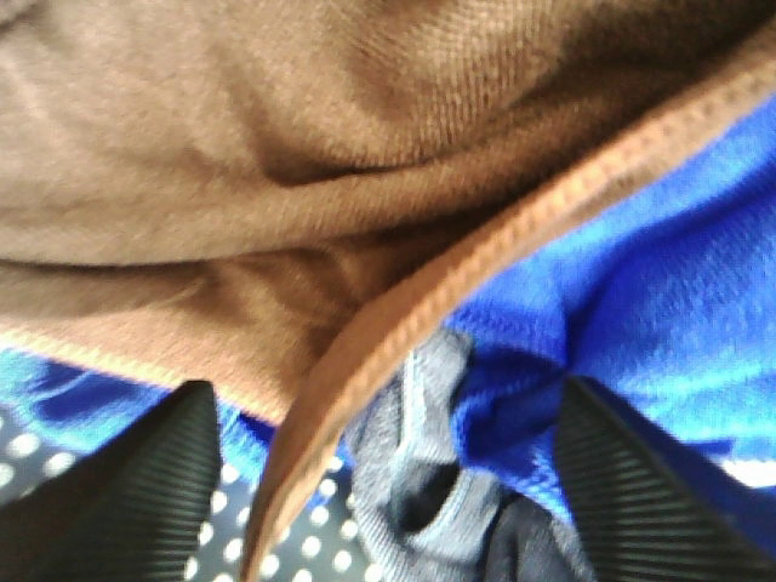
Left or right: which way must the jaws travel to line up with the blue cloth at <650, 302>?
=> I'm going with right.
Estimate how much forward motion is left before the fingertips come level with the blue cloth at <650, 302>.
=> Roughly 0.018 metres ahead of the tips.
